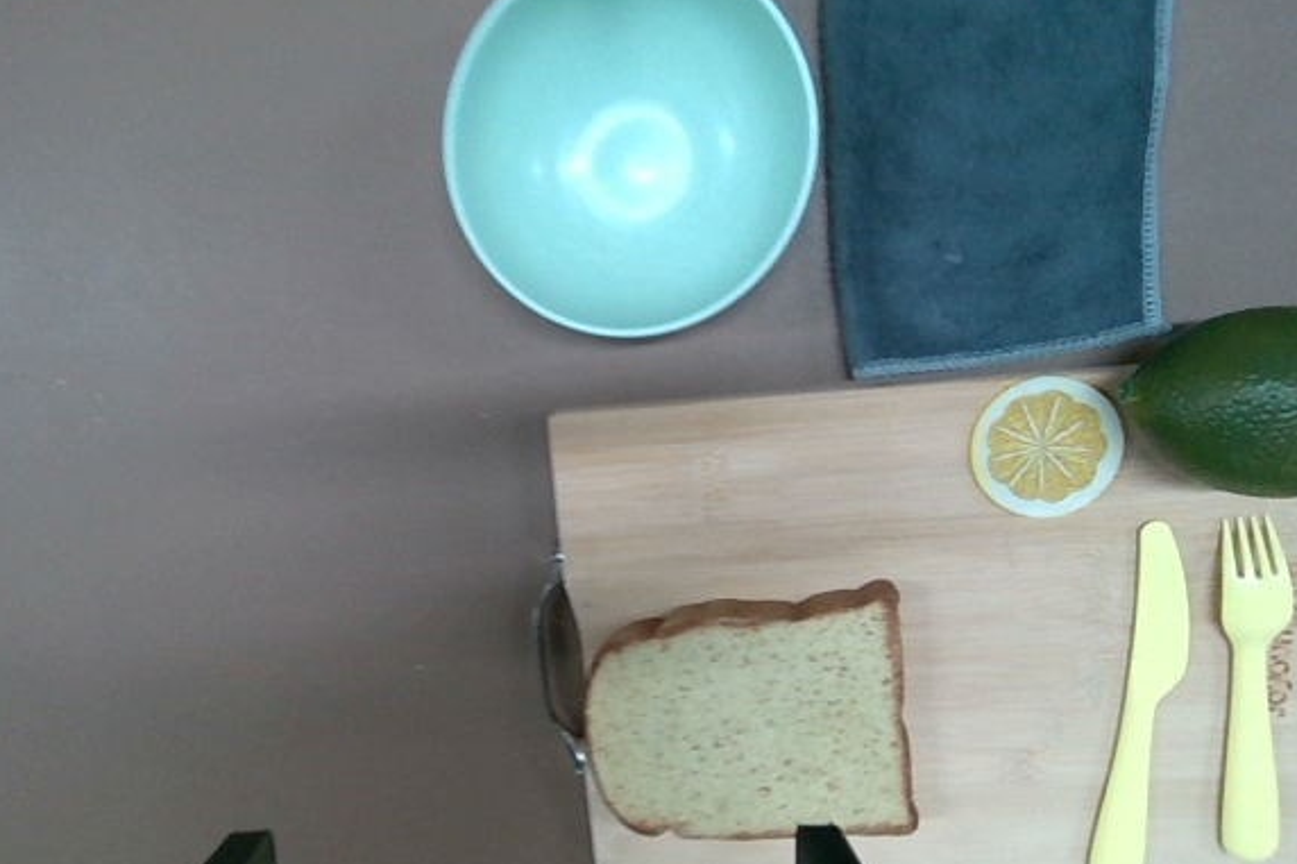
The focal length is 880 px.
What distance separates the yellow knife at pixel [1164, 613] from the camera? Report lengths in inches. 14.4 inches
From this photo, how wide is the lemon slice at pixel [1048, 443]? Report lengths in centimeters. 5.9 centimeters
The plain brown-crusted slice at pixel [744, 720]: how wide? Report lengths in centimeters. 13.9 centimeters
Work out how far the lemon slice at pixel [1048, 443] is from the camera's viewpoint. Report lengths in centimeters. 35.4 centimeters
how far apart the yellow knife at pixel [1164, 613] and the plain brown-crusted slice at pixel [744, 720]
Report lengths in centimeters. 18.2 centimeters
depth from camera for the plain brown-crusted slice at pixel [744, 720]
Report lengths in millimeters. 390 millimeters
